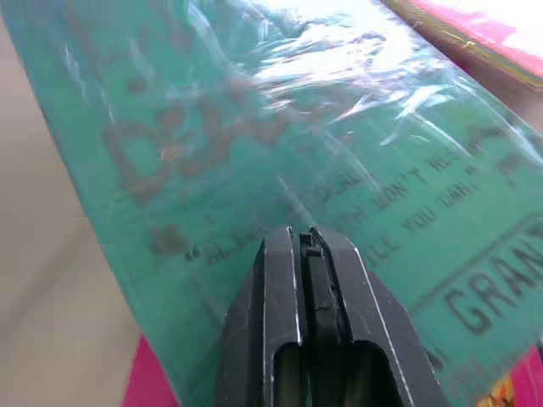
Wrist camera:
* **camera depth of the spot at (455, 125):** 0.144 metres
* **the spot at (92, 166) observed depth:** 0.120 metres
* **the spot at (178, 77) z-depth:** 0.140 metres
* **3D distance between the spot at (512, 170) and the spot at (289, 100):** 0.095 metres
* **the spot at (188, 56) depth:** 0.146 metres
* **the spot at (455, 125) → the spot at (95, 129) length:** 0.148 metres
* **the spot at (289, 100) camera distance:** 0.138 metres
* **distance from camera to the spot at (95, 129):** 0.127 metres
